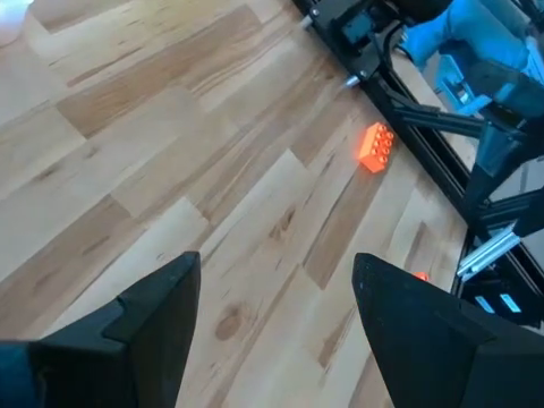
From the camera's viewpoint, the farther of the spot at (x=279, y=138) and the spot at (x=419, y=268) is the spot at (x=419, y=268).
As the crow flies, the spot at (x=419, y=171) to the spot at (x=346, y=368) is 329 mm.
Between the spot at (x=285, y=389) and the spot at (x=297, y=231), the object deeper in the scene is the spot at (x=297, y=231).
From the lens, the spot at (x=419, y=171) is about 575 mm away.
The spot at (x=297, y=231) and the spot at (x=285, y=389) sit about 154 mm from each other.
The vector from the spot at (x=316, y=186) to the spot at (x=419, y=268) has a length of 192 mm.
Looking through the camera, the spot at (x=316, y=186) is about 436 mm away.
